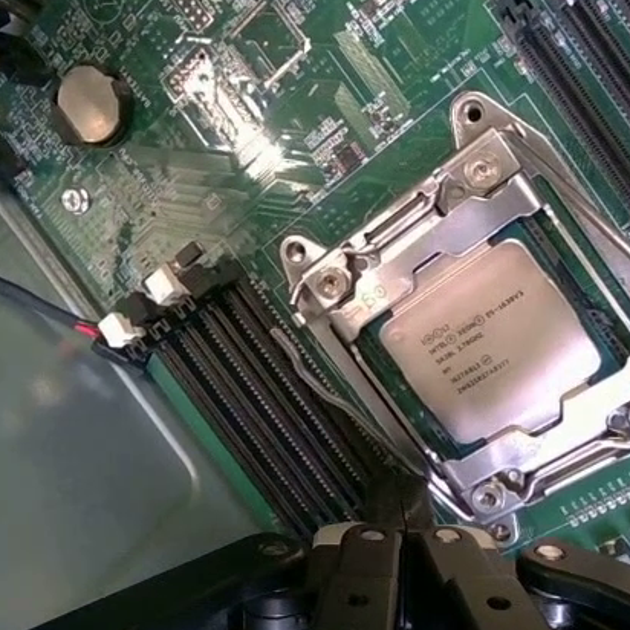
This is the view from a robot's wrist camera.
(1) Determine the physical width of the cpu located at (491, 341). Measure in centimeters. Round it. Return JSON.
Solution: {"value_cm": 4}
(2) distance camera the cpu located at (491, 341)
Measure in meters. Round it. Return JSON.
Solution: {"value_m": 0.15}
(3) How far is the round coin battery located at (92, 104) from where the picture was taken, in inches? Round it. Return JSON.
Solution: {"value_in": 6}
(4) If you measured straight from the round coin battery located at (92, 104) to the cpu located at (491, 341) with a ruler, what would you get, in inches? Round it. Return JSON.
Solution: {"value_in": 5}
